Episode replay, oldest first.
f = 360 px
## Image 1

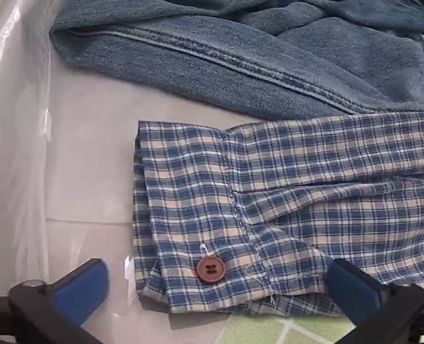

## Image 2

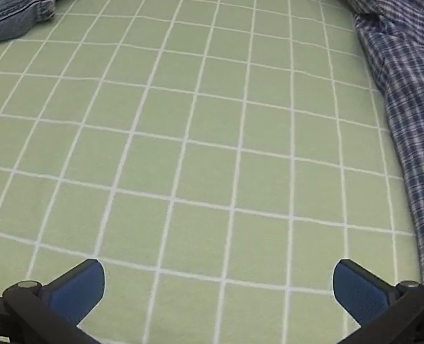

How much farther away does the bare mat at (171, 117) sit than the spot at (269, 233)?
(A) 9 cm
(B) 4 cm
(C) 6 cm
B
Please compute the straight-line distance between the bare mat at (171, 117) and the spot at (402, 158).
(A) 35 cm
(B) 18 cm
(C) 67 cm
B
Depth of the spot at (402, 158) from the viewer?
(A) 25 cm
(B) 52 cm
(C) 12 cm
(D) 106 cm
A
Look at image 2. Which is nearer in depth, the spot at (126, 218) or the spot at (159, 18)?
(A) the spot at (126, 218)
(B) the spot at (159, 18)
A
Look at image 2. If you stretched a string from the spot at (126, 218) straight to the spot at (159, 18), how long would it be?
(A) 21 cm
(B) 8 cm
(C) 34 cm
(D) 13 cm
A
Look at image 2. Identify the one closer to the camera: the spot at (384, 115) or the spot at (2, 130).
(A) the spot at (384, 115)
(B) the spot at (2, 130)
B
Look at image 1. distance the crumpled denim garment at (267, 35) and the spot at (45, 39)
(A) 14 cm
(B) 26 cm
A
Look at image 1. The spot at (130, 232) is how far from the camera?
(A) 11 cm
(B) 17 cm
B
